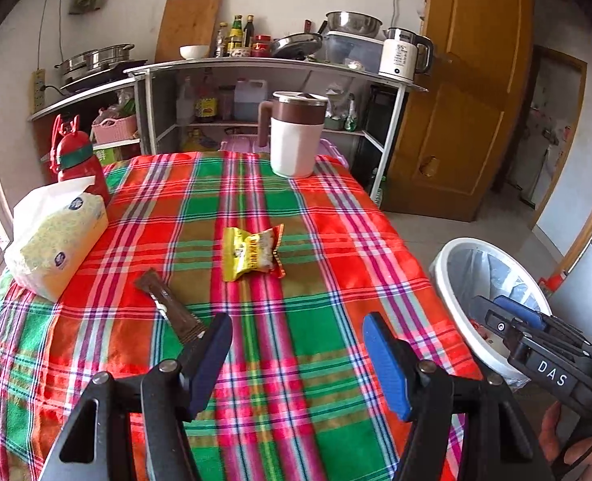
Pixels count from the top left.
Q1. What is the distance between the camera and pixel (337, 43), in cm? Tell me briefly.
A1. Roughly 84.4 cm from the viewpoint.

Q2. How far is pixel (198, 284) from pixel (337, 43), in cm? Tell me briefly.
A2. Estimated: 115.5 cm.

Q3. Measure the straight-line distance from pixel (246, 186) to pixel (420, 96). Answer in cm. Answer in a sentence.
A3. I'd say 105.3 cm.

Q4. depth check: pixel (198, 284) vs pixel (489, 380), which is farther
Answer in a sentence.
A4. My answer is pixel (198, 284).

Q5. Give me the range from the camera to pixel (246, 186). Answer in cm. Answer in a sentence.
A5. Pixel (246, 186) sits about 36.2 cm away.

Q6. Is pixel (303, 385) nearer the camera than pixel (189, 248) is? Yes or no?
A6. Yes

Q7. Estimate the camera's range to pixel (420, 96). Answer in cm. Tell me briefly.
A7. 92.3 cm or so.

